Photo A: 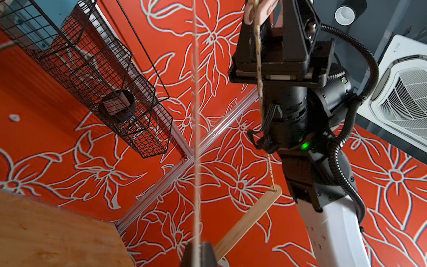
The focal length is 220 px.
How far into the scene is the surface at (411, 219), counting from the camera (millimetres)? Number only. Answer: 728
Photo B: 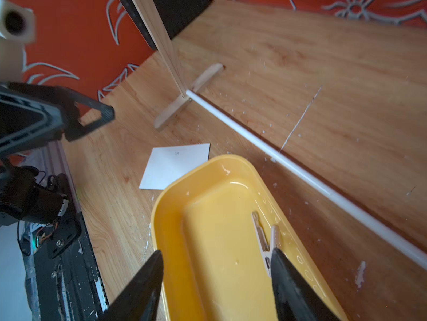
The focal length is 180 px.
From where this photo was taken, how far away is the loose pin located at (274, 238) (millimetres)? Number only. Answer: 239
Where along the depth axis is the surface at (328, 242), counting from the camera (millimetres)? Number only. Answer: 233
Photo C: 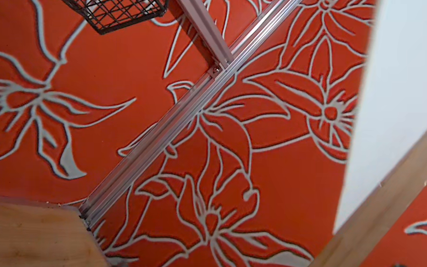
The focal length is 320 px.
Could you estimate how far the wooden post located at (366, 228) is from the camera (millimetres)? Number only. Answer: 255
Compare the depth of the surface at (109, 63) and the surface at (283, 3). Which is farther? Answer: surface at (283, 3)
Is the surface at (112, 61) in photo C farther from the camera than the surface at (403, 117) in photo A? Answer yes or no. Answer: no
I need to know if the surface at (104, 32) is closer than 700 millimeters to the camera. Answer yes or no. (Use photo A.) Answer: yes
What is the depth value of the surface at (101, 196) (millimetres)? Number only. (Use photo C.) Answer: 696
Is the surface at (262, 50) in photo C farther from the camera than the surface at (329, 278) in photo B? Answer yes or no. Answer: yes
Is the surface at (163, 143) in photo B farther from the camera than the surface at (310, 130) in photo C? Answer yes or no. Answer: no
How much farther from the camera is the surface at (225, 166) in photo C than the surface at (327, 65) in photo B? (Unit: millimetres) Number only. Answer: 299
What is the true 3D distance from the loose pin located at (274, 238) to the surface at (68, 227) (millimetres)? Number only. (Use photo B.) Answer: 416
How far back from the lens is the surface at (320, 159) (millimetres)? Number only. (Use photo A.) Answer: 274
